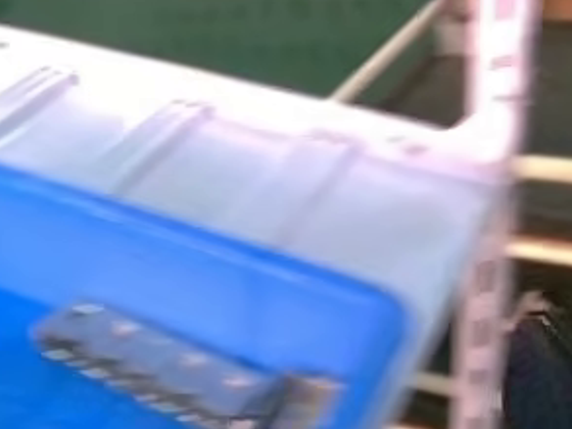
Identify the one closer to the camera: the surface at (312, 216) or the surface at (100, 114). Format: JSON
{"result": "surface at (312, 216)"}
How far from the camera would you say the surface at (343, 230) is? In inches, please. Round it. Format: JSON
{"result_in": 21}
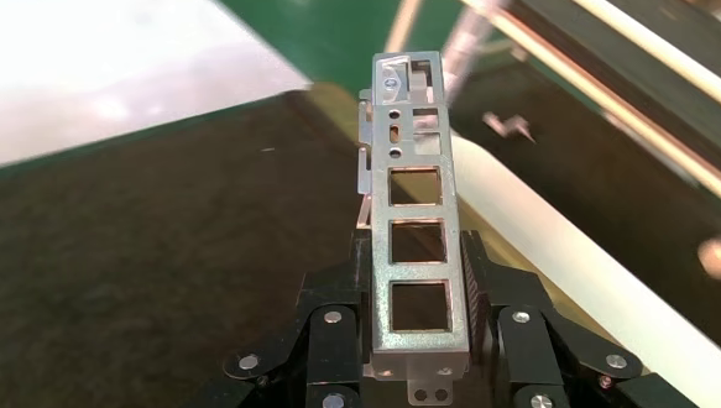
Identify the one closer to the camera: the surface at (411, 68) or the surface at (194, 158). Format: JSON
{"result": "surface at (411, 68)"}
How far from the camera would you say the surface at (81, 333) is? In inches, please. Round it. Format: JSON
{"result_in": 12}
